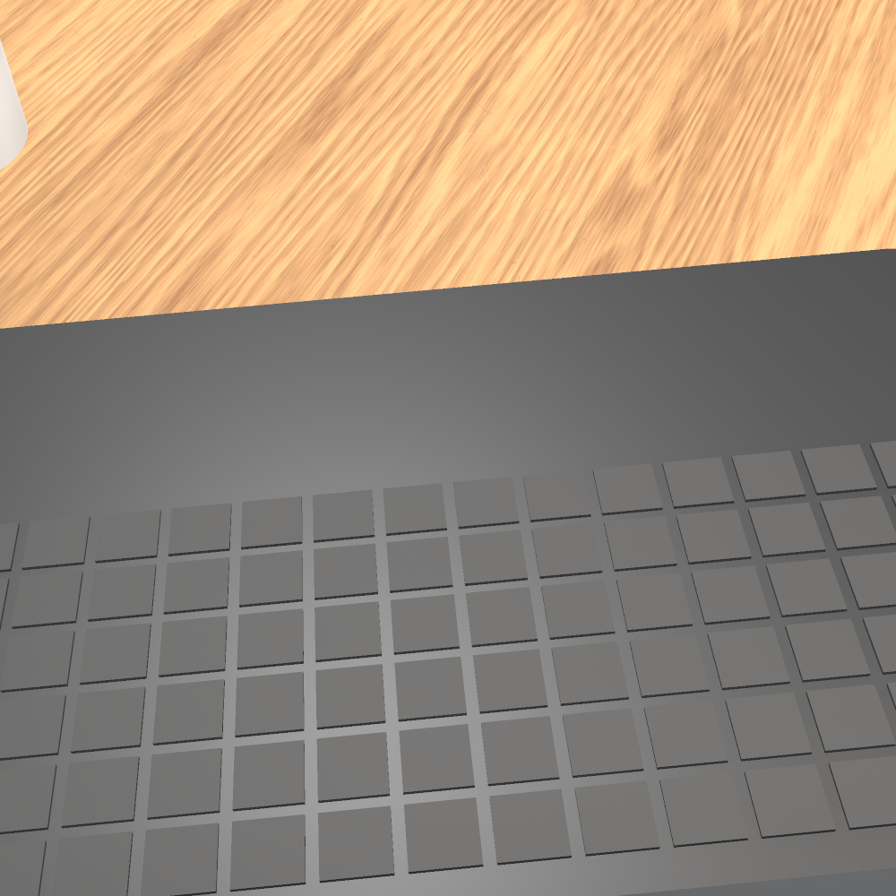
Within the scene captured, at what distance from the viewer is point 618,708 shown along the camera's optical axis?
315 millimetres

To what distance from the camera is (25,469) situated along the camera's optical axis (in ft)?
1.241

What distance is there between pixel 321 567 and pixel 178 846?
0.081 meters

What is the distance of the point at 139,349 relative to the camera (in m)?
0.411

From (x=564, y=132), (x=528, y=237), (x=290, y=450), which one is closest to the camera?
(x=290, y=450)

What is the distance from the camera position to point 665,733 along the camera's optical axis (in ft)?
1.012

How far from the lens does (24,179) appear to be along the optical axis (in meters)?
0.499

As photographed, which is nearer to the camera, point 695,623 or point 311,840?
point 311,840

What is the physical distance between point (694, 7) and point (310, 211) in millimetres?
201

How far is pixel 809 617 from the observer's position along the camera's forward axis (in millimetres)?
330

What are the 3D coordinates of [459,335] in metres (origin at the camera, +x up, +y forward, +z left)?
(0.034, 0.409, -0.003)

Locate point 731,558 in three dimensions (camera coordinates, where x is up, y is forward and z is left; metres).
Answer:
(-0.028, 0.343, -0.072)

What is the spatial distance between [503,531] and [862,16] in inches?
12.59

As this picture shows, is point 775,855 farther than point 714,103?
No

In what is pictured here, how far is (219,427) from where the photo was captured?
1.266 ft

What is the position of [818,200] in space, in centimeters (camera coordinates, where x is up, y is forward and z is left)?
(8.5, 46.7, -12.8)

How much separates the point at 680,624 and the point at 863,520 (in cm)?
6.0

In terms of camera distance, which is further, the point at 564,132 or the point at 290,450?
the point at 564,132

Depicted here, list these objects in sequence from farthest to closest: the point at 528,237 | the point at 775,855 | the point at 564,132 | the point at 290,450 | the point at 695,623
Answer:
the point at 564,132 > the point at 528,237 > the point at 290,450 > the point at 695,623 > the point at 775,855

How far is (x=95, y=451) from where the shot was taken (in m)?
0.382

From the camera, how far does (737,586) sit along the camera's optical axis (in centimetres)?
33.7

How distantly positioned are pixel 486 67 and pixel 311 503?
9.67 inches

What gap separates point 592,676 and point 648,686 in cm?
1.3
